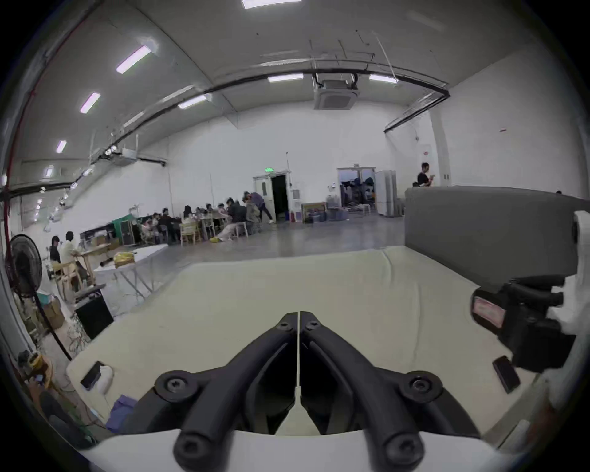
1. What distance is the point at x=366, y=157 from the camera at? Roughly is fine.
654 centimeters
2. Estimate the distance from the camera to the point at x=375, y=156. Roughly is fine.
649 centimeters
3. Which sits closer to the camera, the point at x=356, y=329 or the point at x=367, y=290, in this frame?
the point at x=356, y=329
4. What distance is the point at x=361, y=192 from the camera at? Roughly is fine.
724 centimeters
5. The point at x=330, y=175 — depth? Roughly is fine.
678 centimeters
6. what depth is the point at x=203, y=147 at
Roughly is fine.
654 centimeters
